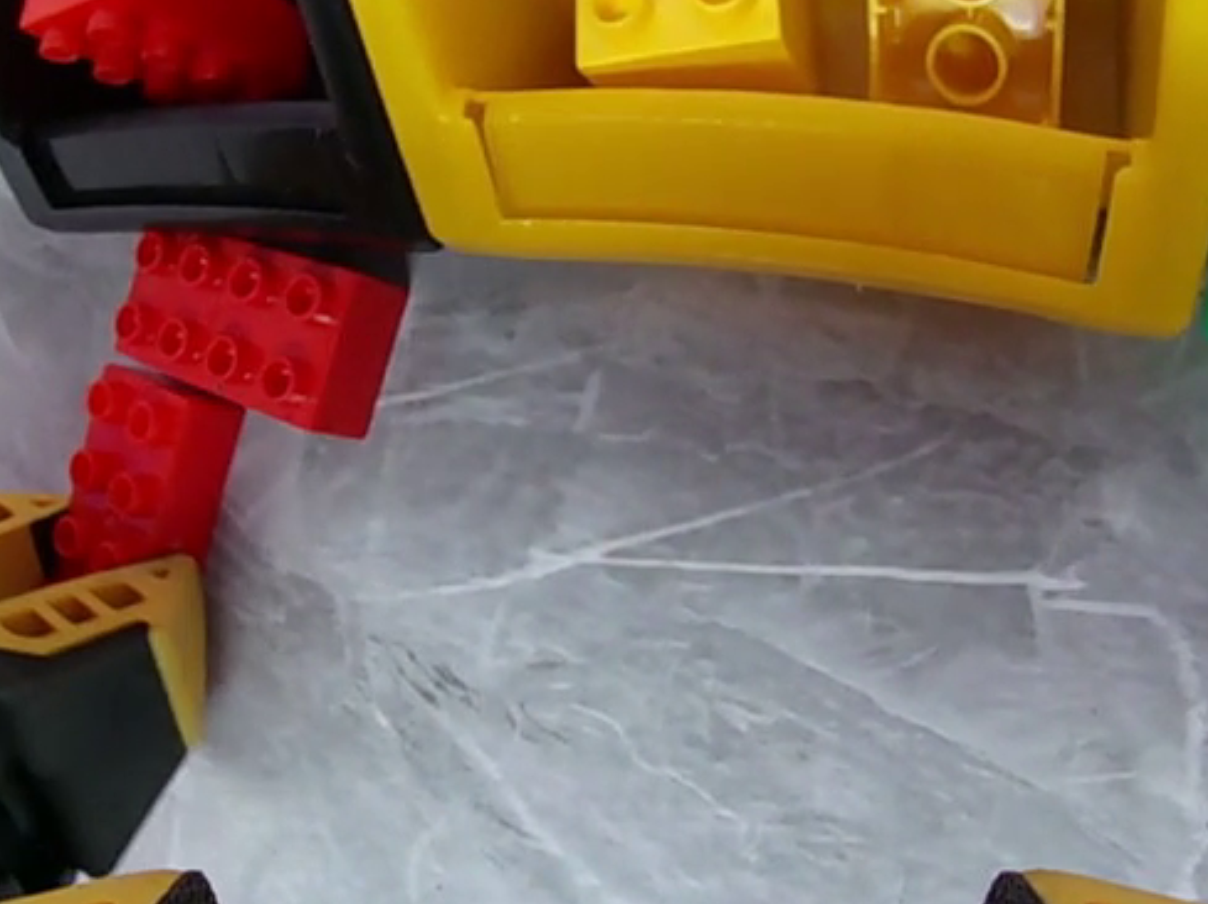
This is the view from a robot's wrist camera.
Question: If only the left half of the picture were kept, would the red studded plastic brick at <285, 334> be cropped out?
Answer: No.

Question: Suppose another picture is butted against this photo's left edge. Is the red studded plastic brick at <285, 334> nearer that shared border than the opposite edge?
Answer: Yes.

